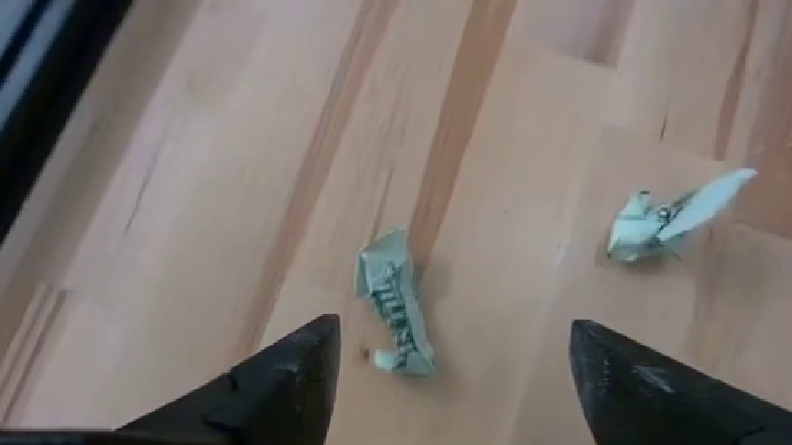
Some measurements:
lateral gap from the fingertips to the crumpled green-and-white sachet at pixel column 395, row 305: 1.8 centimetres left
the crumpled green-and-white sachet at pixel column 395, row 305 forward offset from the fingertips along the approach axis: 3.8 centimetres
